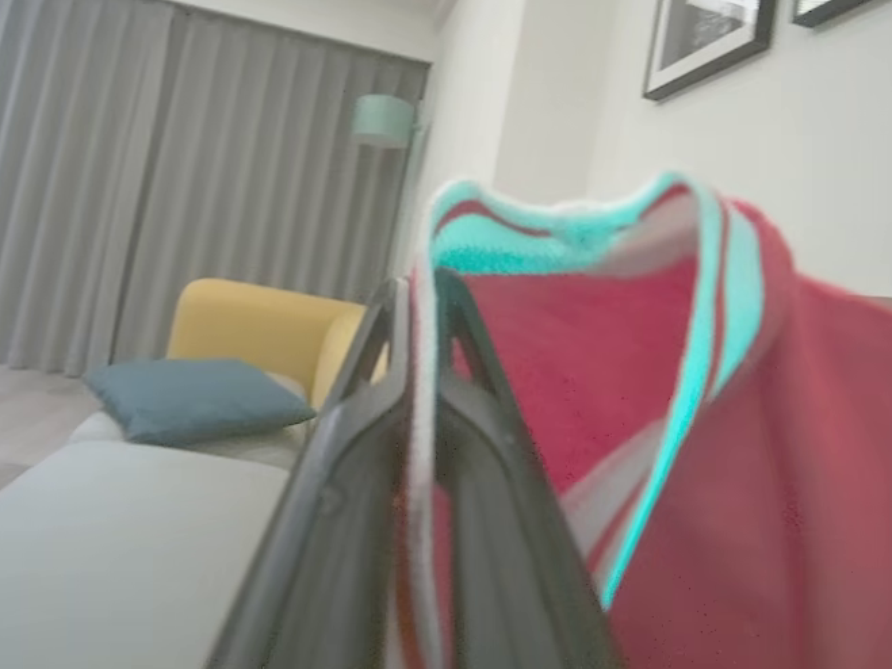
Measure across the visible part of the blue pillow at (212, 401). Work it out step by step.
True size ~ 47.5 cm
Edge pixels: (104, 404), (303, 400)
Apparent size = sqrt((303 - 104)**2 + (404 - 400)**2) = 199 px
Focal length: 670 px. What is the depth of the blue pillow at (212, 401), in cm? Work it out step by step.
Distance from the camera = focal length * true size / apparent size = 670 * 47.5 / 199 = 159.9 cm
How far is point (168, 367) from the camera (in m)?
1.78
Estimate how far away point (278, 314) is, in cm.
277.6
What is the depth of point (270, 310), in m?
2.77
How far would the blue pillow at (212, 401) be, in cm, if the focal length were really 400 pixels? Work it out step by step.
Distance from the camera = focal length * true size / apparent size = 400 * 47.5 / 199 = 95.5 cm
